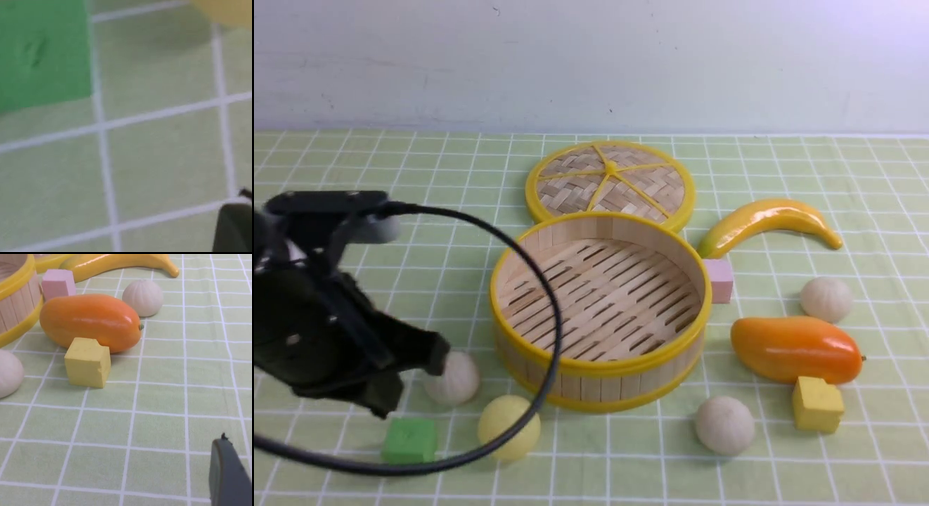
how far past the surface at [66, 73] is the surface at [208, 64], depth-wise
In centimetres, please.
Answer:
4.8 cm
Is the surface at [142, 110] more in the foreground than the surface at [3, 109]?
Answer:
No
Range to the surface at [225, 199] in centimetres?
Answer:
27.4 cm
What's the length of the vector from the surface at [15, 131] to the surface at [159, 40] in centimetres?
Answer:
6.4 cm
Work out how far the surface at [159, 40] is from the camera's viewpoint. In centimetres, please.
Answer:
25.7 cm
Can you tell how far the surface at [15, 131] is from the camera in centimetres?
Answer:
24.5 cm
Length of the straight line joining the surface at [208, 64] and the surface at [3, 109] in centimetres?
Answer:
8.9 cm
